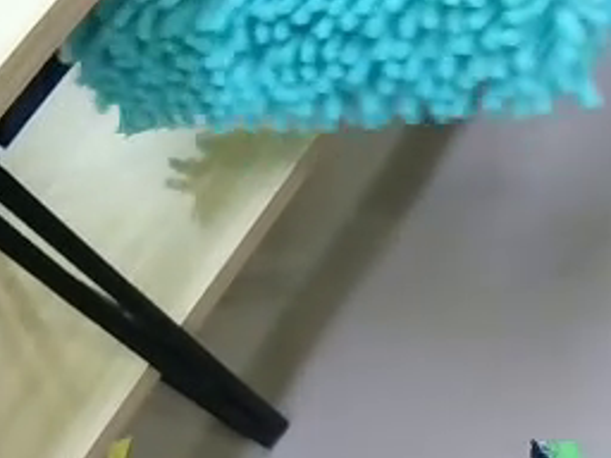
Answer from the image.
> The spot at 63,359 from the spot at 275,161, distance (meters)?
0.156 m.
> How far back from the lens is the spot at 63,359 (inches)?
17.5 in.
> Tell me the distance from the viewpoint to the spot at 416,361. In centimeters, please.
55.4 cm.
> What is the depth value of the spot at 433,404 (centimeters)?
53.6 cm.
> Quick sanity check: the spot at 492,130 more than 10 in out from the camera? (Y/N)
Y.
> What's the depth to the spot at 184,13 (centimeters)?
37.8 cm.
